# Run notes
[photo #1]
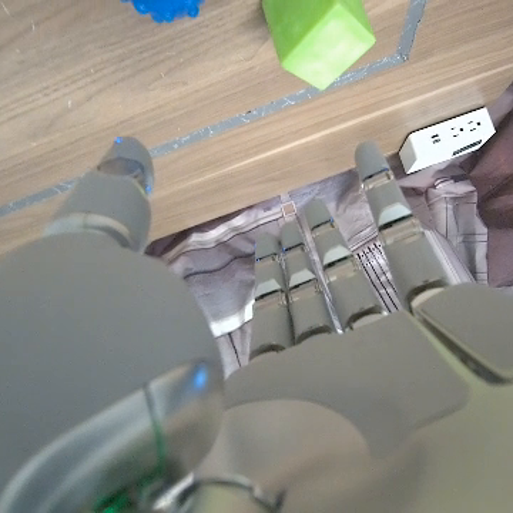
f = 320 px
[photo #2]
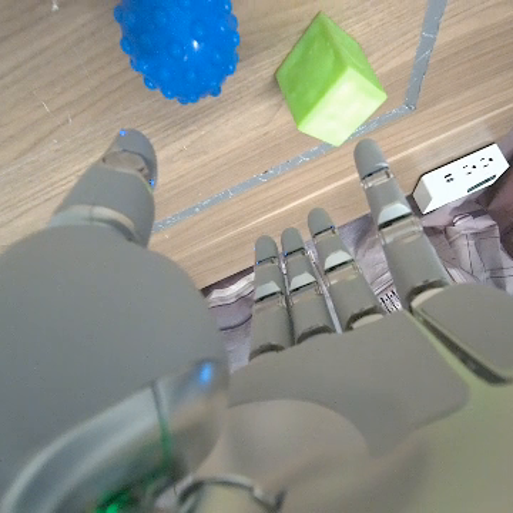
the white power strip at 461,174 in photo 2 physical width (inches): 3
